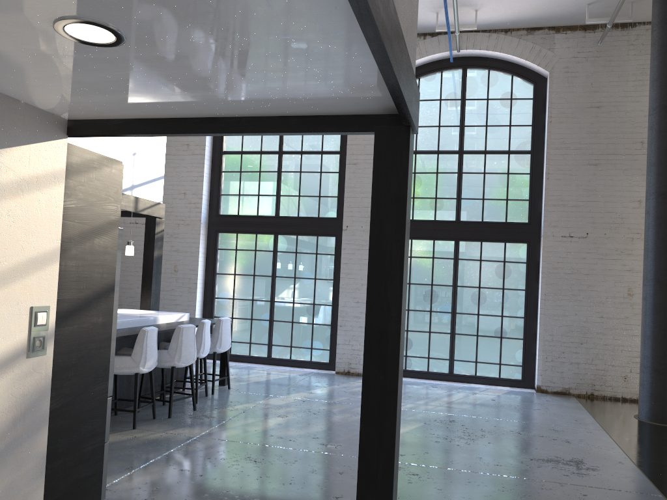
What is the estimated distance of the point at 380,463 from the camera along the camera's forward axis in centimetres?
248

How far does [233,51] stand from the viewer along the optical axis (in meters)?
2.01

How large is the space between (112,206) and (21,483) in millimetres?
1632

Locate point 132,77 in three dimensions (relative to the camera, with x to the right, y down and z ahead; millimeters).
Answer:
(-814, -737, 2339)

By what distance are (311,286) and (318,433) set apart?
4.25m

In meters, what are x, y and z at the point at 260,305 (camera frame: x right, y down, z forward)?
(-1.24, 0.80, 9.84)

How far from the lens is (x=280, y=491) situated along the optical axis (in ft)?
13.3

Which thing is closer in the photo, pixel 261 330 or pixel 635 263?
pixel 635 263

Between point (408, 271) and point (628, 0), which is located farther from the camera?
point (408, 271)

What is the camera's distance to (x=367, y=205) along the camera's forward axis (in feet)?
30.0

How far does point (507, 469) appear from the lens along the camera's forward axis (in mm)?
4810

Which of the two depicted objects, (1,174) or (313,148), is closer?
(1,174)

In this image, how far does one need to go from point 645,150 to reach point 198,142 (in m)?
6.97

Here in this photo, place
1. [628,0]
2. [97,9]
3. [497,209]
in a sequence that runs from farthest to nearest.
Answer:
[497,209], [628,0], [97,9]

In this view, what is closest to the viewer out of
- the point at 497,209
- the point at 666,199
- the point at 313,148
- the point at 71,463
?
the point at 71,463

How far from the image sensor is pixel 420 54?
29.7 feet

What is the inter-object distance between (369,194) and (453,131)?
5.47 feet

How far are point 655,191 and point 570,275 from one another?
6.01ft

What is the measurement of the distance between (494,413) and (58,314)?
207 inches

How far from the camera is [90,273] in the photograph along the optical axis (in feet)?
11.3

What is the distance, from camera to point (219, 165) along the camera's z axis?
33.0 ft

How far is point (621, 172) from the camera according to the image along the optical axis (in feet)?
27.2

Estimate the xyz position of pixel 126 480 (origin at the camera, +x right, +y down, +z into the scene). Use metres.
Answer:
(-1.48, 1.58, 4.11)
